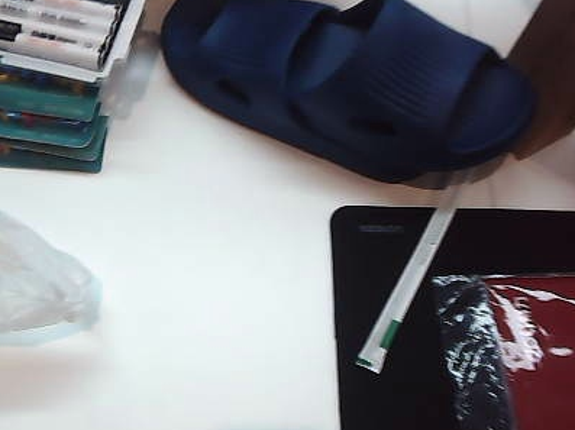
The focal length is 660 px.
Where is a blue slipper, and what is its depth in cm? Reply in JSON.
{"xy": [372, 87], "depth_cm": 50.4}
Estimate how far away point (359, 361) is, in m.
0.512
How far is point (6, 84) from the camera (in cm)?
55.9
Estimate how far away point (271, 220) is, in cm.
56.3
